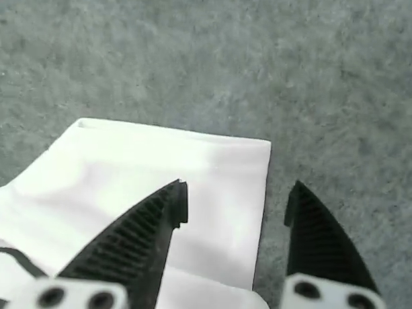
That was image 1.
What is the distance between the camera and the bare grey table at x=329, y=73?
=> About 13 cm.
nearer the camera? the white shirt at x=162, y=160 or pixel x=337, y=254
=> Pixel x=337, y=254.
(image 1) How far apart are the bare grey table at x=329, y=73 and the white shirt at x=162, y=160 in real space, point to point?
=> About 8 cm.
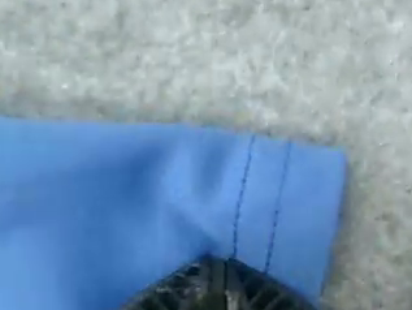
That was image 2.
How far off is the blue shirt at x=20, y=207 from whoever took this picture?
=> About 12 cm.
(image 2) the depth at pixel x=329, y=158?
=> About 12 cm.
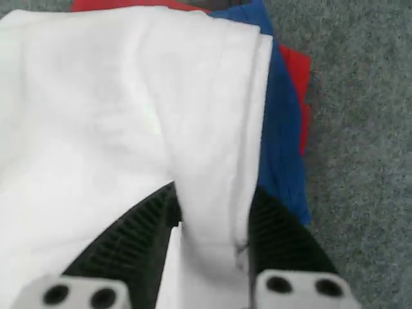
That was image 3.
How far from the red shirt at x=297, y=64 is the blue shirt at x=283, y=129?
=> About 6 cm.
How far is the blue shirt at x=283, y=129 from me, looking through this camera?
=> About 16 cm.
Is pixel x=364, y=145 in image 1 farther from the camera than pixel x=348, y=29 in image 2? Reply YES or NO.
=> YES.
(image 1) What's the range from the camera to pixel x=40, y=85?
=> About 14 cm.
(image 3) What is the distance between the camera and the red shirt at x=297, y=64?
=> About 19 cm.
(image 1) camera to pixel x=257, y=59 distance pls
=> About 13 cm.
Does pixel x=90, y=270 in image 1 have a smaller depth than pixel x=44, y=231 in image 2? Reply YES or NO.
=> YES.
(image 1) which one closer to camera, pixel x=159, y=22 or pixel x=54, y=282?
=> Pixel x=54, y=282.
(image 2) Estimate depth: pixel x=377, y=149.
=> About 12 cm.
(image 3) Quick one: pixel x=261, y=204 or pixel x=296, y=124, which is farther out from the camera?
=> Pixel x=296, y=124.
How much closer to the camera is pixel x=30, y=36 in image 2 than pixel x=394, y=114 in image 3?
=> 12 cm.
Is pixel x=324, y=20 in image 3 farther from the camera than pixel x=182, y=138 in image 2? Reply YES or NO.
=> YES.
